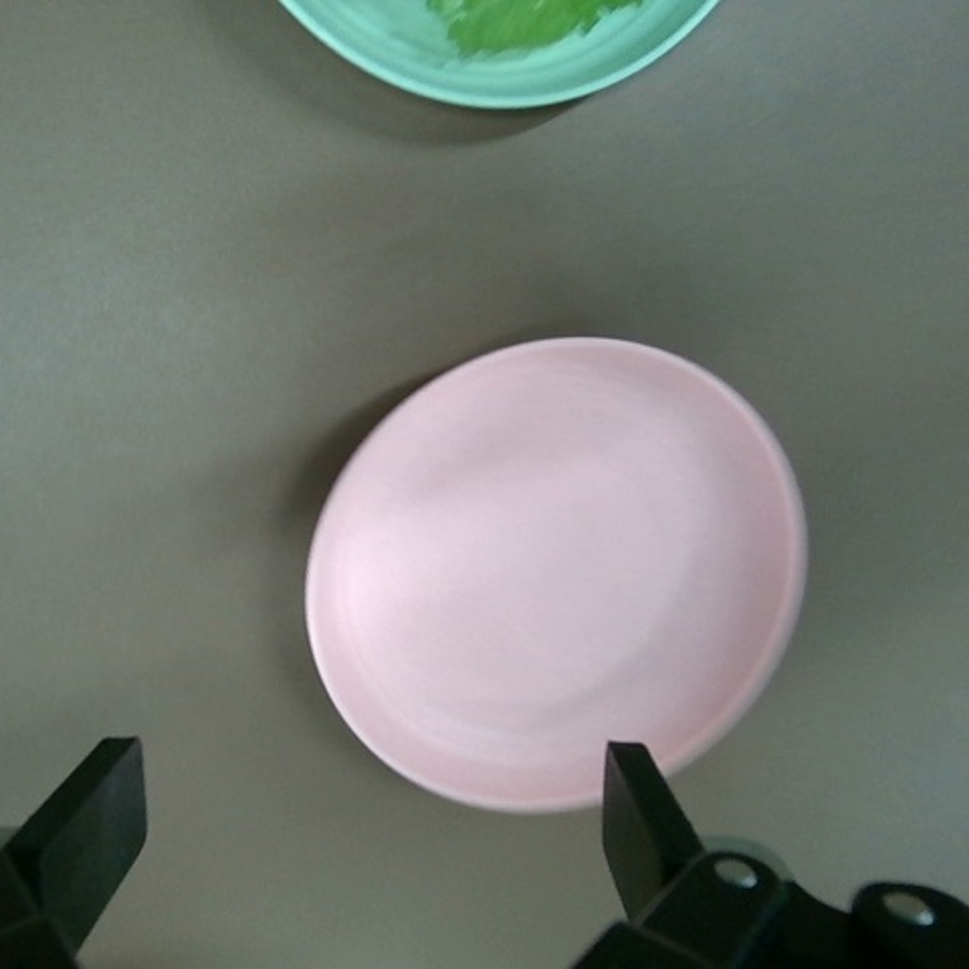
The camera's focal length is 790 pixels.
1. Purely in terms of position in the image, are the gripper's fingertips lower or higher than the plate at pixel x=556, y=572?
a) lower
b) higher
a)
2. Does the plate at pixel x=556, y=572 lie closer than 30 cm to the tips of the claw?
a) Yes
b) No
a)
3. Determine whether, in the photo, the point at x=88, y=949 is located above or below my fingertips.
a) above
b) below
b)
